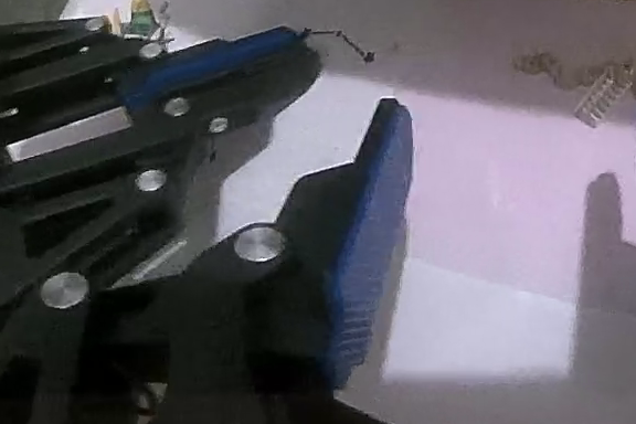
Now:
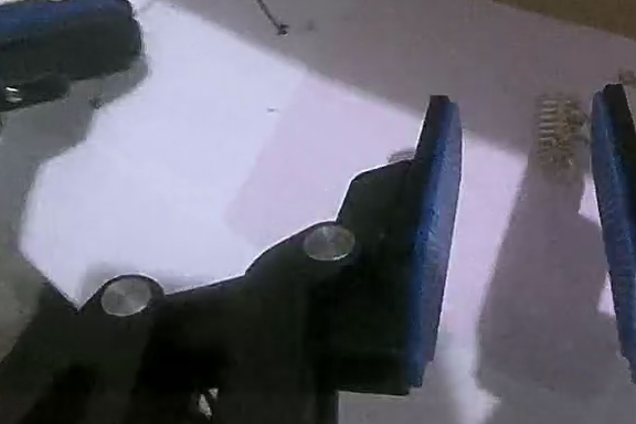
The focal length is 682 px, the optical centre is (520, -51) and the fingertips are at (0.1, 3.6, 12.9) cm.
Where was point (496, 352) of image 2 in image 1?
[596, 293]
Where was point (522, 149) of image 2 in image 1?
[587, 112]
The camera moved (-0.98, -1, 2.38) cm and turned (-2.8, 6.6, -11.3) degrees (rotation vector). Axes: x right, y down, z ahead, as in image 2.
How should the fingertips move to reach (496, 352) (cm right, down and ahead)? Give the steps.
Match in image 1: (596, 293)
Lens distortion: too large to triangulate
Depth by eye ≈ 11.8 cm
Right of the camera ≈ -0.5 cm
Down from the camera ≈ 8.0 cm
From the fingertips = (right, down, depth) - fingertips = (-0.5, 8.0, 11.8) - (0.1, 3.6, 12.9) = (-0.6, 4.4, -1.1) cm
Is that point where the fingertips would close? no
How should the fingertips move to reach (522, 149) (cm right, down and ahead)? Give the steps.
Match in image 1: (587, 112)
Lens distortion: small
Without the rotation = (587, 112) rotated by (2.8, -6.6, 11.3) degrees = (479, 79)
Disparity in y = 79 - 149 = -70 px
Pixels from centre = 79 - (-51) = 130 px
Depth = (focal length * move down - pixels from centre * move ahead) / disparity = (682 * (-1) - 130 * 2.38) / (-70) = (-682 - 309.4) / (-70) = -991.4 / (-70) = 14.2 cm
Right of the camera = (x - centre x) * depth / focal length = (522 - 520) * 14.2 / 682 = 0.0 cm
Down from the camera = (y - centre y) * depth / focal length = (149 - (-51)) * 14.2 / 682 = 4.2 cm
From the fingertips = (right, down, depth) - fingertips = (0.0, 4.2, 14.2) - (0.1, 3.6, 12.9) = (-0.1, 0.6, 1.3) cm
Is that point where the fingertips would close? maybe
